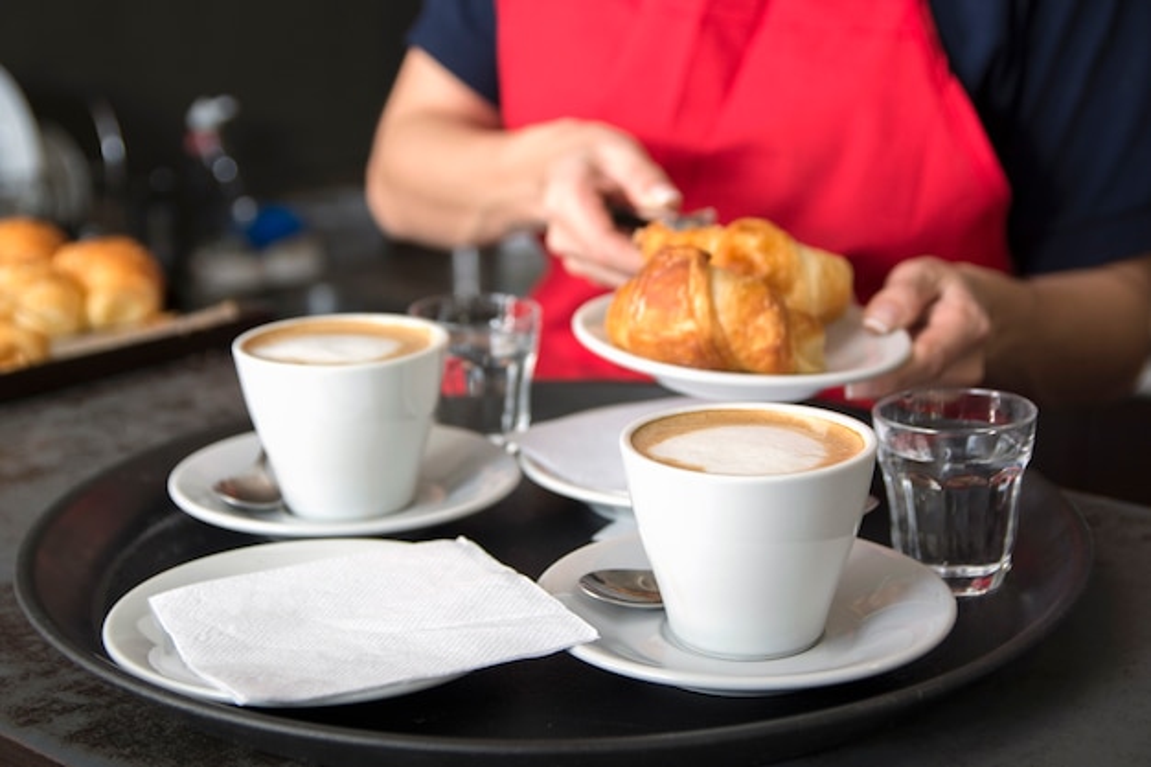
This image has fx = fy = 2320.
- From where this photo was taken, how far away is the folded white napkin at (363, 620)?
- 83.6 cm
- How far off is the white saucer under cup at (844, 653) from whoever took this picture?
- 83.1 cm
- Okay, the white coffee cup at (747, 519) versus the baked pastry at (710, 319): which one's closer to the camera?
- the white coffee cup
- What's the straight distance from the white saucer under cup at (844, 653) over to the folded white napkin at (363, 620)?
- 17.4 cm
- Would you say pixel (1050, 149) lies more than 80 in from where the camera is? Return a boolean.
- false
